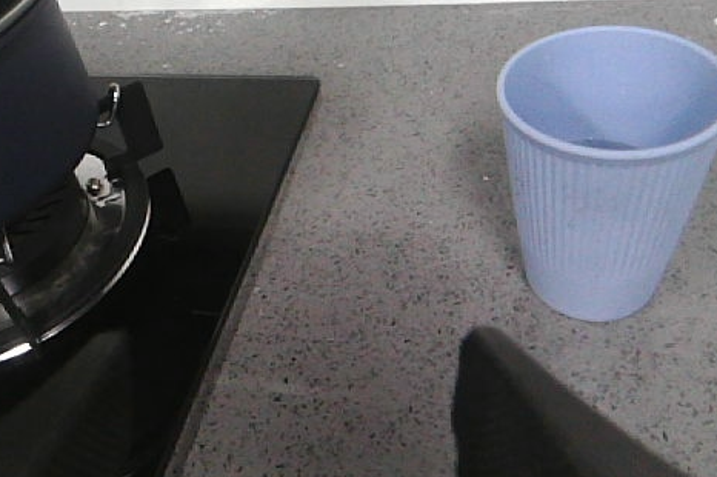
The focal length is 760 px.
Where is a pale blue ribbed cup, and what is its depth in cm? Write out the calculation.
Location: (620, 111)
Endpoints: (532, 288), (645, 30)
Apparent size = sqrt((645 - 532)**2 + (288 - 30)**2) = 282 px
Physical size ~ 11.8 cm
Depth = focal length * physical size / apparent size = 760 * 11.8 / 282 = 31.8 cm
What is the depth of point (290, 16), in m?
0.58
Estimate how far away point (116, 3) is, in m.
0.63
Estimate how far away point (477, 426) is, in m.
0.09
